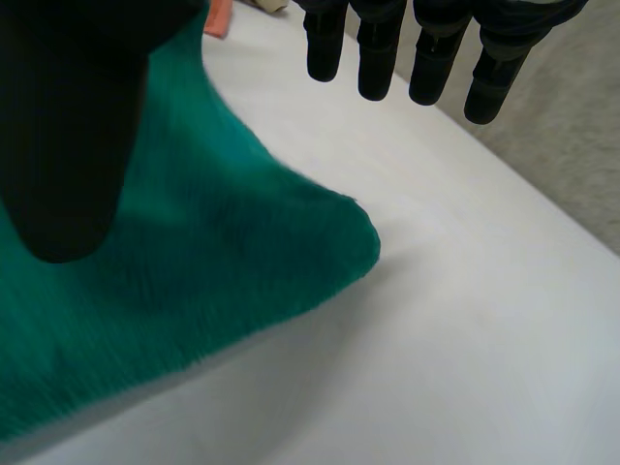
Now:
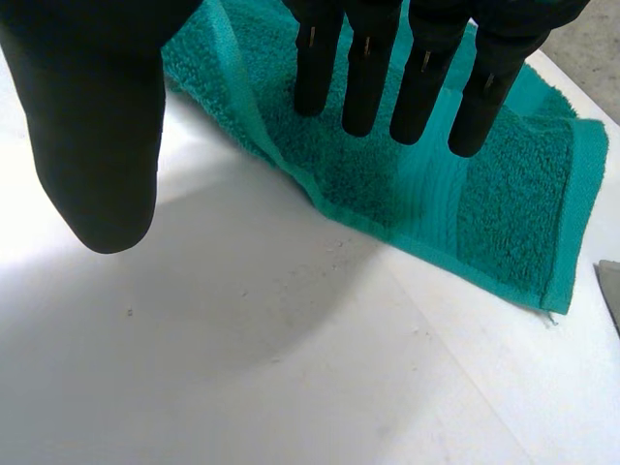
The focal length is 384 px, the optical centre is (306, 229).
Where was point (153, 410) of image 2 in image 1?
out of view
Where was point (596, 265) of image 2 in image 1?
out of view
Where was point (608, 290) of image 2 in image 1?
out of view
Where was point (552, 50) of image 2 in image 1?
[560, 199]
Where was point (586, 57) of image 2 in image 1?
[599, 209]
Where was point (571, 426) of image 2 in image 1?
out of view
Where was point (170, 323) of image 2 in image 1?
out of view
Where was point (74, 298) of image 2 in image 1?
out of view
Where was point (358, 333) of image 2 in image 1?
out of view
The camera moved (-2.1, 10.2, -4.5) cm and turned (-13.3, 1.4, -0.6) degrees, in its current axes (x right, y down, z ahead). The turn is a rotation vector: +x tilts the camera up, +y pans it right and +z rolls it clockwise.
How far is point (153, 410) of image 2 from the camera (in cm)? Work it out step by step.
Same point in image 1: out of view, so can't triangulate
Estimated depth ≈ 10.3 cm
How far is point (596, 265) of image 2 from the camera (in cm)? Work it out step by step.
Same point in image 1: out of view, so can't triangulate
Estimated depth ≈ 25.4 cm
